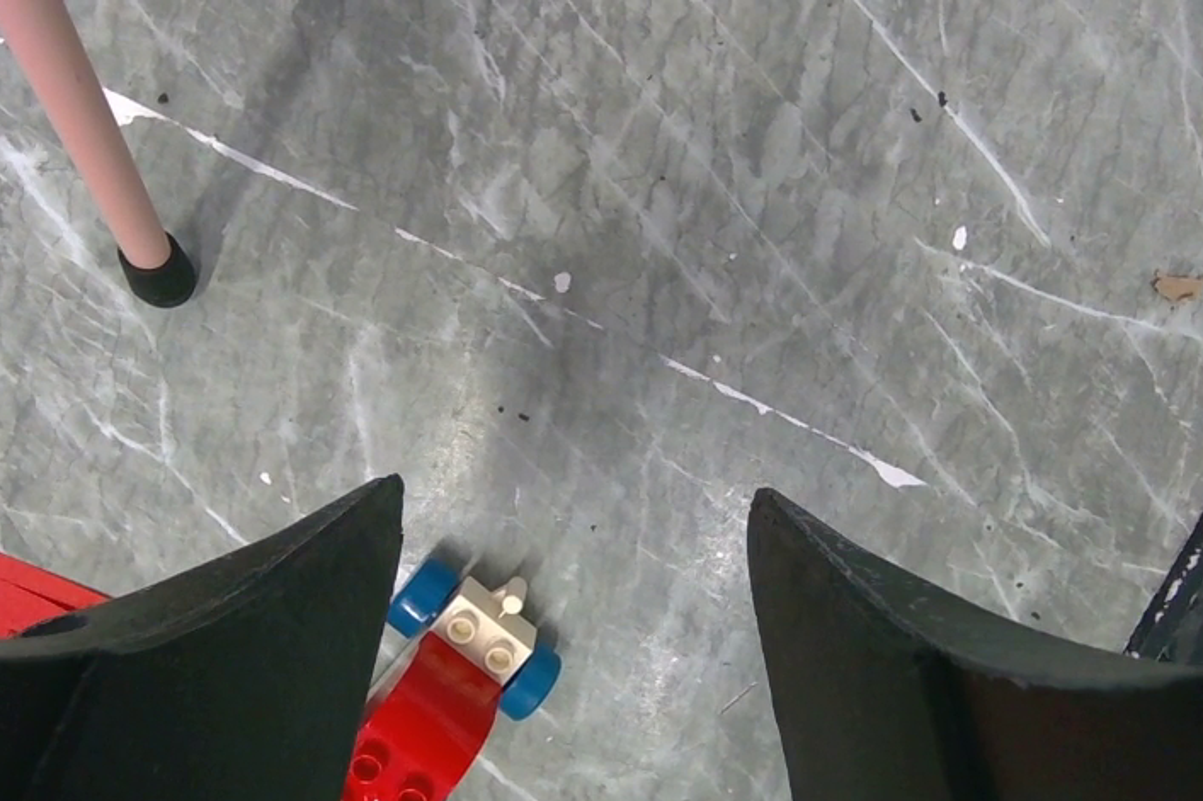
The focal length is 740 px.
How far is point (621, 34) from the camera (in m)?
0.250
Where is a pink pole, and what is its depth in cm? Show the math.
Location: (92, 136)
Edges: (71, 158), (119, 133)
Apparent span = sqrt((119 - 71)**2 + (158 - 133)**2) = 54 px
Actual span ~ 1.3 cm
Distance from the camera = focal length * actual span / apparent span = 740 * 1.3 / 54 = 17.8 cm
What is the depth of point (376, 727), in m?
0.207
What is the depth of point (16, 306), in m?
0.255
